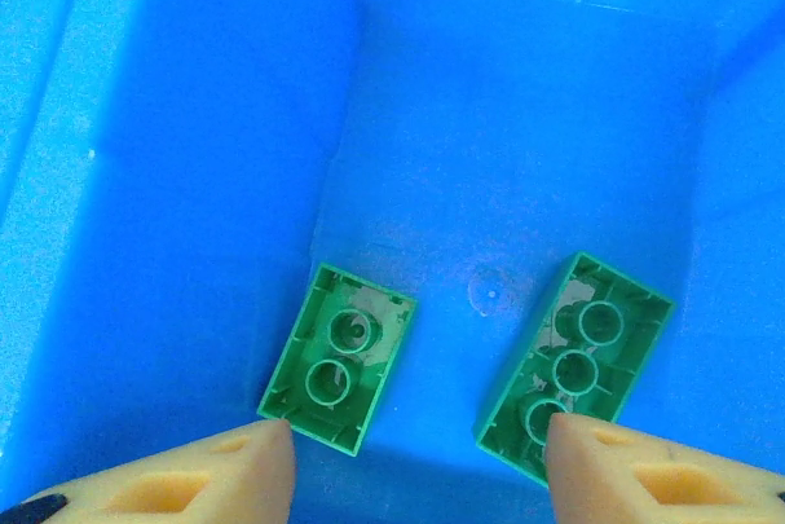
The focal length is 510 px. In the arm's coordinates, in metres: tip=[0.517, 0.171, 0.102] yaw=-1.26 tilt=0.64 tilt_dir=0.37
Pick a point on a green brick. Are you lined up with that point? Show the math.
Green brick: at (334, 365)
Where the gripper would land if it went straight down: (430, 403)
Error right in the image ~ -0.029 m
Error up in the image ~ 0.012 m
Image right, in the arm's axes = (cos(yaw), sin(yaw)) = (cos(-1.26), sin(-1.26)) = (0.306, -0.952)
Image up, in the arm's axes = (-sin(yaw), cos(yaw)) = (0.952, 0.306)
Move = error right * image right + error up * image up = -0.029 * (0.306, -0.952) + 0.012 * (0.952, 0.306) = (0.003, 0.031) m
Target = tip + move = (0.517, 0.171) + (0.003, 0.031) = (0.520, 0.202) m
Distance to move = sqrt(0.003**2 + 0.031**2) = 0.031 m
Lined up (within 0.02 m)? 0.031 >= 0.02, so no
